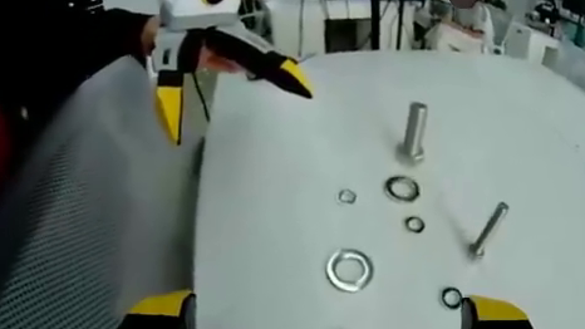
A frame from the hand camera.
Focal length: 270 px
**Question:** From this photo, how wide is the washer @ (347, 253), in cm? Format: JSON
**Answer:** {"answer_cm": 3.4}

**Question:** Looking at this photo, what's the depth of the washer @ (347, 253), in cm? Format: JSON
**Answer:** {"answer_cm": 20.5}

